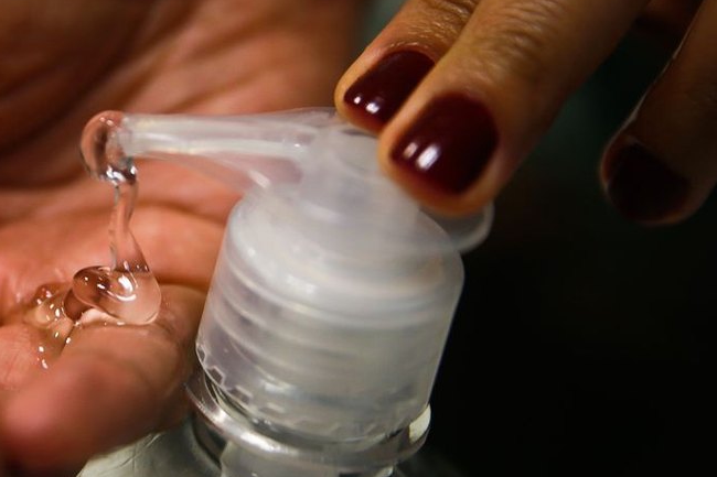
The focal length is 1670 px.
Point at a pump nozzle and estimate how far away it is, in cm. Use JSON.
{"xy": [309, 278], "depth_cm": 19.6}
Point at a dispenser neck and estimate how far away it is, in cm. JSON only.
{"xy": [296, 446], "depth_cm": 21.1}
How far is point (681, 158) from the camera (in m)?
0.248
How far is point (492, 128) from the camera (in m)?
0.202
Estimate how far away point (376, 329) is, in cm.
19.6
